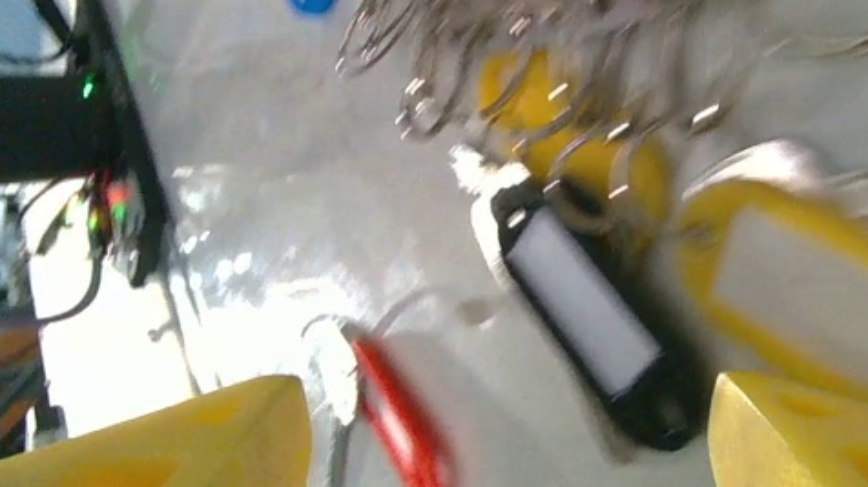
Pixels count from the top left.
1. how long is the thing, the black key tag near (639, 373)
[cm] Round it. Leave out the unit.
5
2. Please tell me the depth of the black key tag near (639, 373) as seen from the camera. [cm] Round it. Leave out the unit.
11
